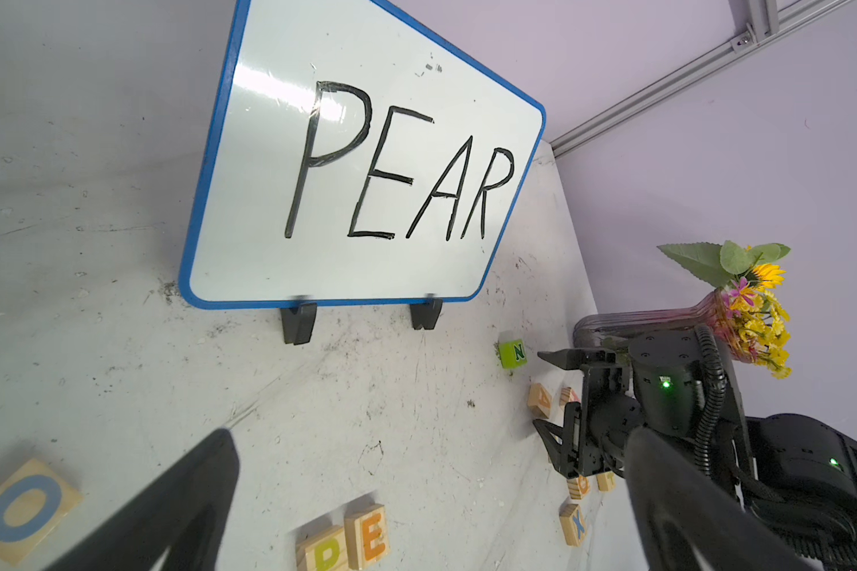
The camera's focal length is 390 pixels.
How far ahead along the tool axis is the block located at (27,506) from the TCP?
43 mm
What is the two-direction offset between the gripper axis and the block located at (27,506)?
Left 189 mm / down 97 mm
